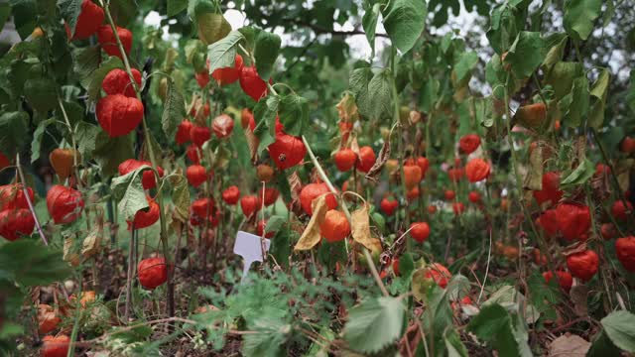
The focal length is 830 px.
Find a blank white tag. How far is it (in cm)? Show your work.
Pixel: (249, 250)
Opposite edges: (241, 283), (251, 234)
Size in the image = √((251 - 241)² + (283 - 234)²) = 50 px
Real size ≈ 6.5 cm
Depth = focal length · real size / size in the image = 830 · 6.5 / 50 = 107.9 cm
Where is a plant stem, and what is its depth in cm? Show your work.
Pixel: (29, 199)
Opposite edges: (16, 154), (46, 245)
Size in the image = √((46 - 16)² + (245 - 154)²) = 96 px
Real size ≈ 12.3 cm
Depth = focal length · real size / size in the image = 830 · 12.3 / 96 = 106.3 cm
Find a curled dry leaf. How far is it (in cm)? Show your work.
Pixel: (313, 225)
Opposite edges: (304, 249), (325, 193)
Size in the image = √((325 - 304)² + (249 - 193)²) = 60 px
Real size ≈ 6.6 cm
Depth = focal length · real size / size in the image = 830 · 6.6 / 60 = 91.3 cm
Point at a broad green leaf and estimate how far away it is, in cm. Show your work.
Pixel: (172, 110)
Opposite edges: (170, 138), (174, 80)
Size in the image = √((174 - 170)² + (138 - 80)²) = 58 px
Real size ≈ 7.1 cm
Depth = focal length · real size / size in the image = 830 · 7.1 / 58 = 101.6 cm
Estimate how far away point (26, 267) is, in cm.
80.0
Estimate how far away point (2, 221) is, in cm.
104.0
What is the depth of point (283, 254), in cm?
108.3
